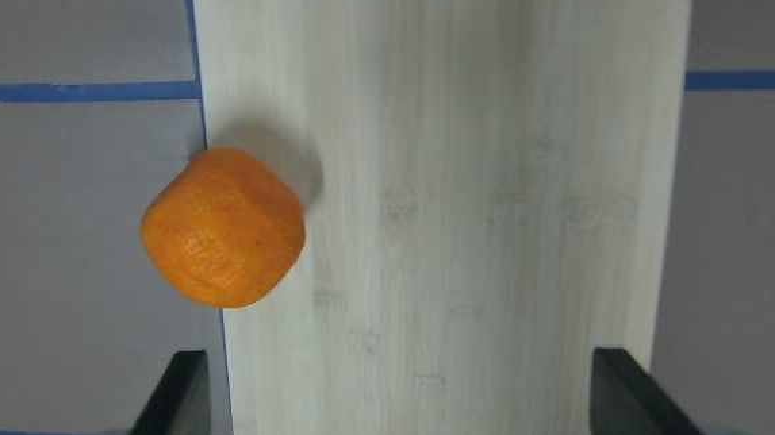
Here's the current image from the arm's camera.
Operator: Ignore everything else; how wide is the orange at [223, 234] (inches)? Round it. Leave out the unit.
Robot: 3
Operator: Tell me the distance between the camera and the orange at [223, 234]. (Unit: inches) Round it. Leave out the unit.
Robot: 11
